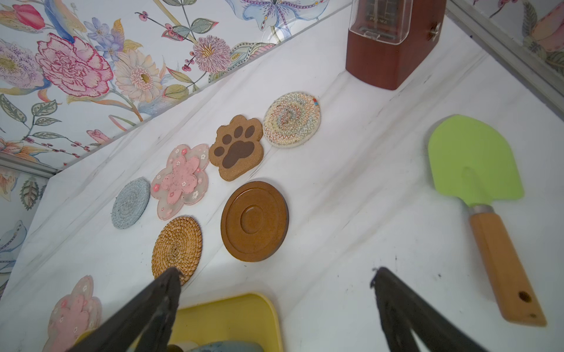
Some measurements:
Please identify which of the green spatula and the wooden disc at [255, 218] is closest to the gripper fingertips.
wooden disc
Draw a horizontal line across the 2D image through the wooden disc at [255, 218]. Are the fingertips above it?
no
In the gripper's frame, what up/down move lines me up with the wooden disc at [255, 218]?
down by 0.109 m
